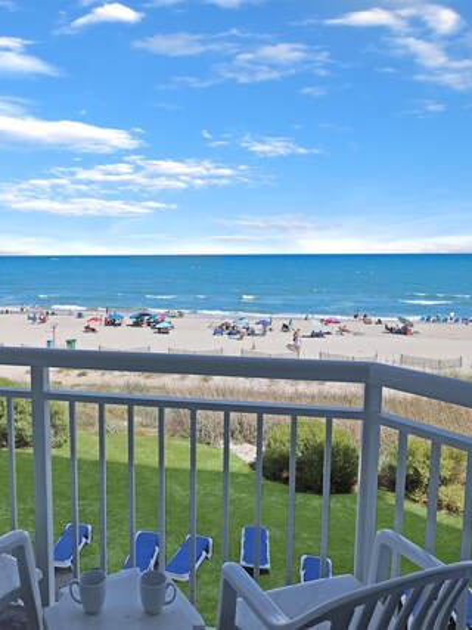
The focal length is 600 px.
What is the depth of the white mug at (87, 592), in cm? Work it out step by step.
Opposite edges: (91, 569), (91, 615)
True size ~ 13.4 cm
Size in the image = 615 - 569 = 46 px
Depth = focal length * true size / size in the image = 600 * 13.4 / 46 = 174.8 cm
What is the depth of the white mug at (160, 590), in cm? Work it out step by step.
Opposite edges: (155, 570), (155, 615)
True size ~ 13.1 cm
Size in the image = 615 - 570 = 45 px
Depth = focal length * true size / size in the image = 600 * 13.1 / 45 = 174.7 cm
